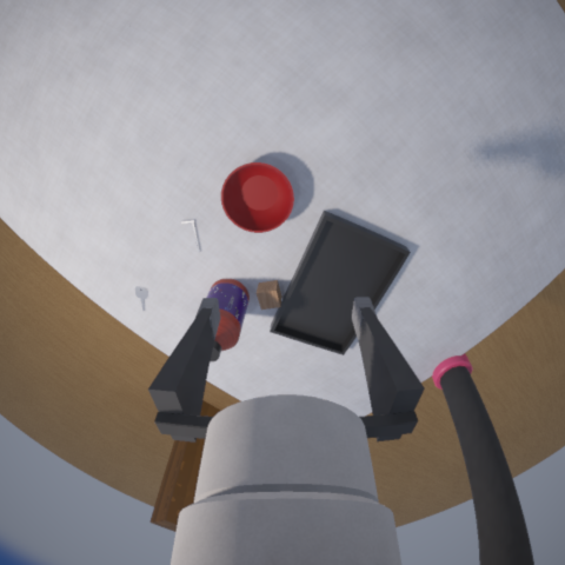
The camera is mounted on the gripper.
What planar move lines the claw up with the spot at pixel 161,58, no forward motion?
=> 0.168 meters to the left and 0.207 meters up, then it's aligned.
how far do the fingers have to go forward to get to the spot at pixel 238,186
=> Something like 0.265 meters.
How much does the wrist need to advance for the fingertips to be even with the spot at pixel 161,58?
=> 0.278 meters forward.
How much should the hand move in the plane at right angles to the fingers to point right at the bottle?
=> 0.076 meters to the left and 0.144 meters down.
The tray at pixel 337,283 sideways from the fingers: how far?
=> 0.082 meters to the right or so.
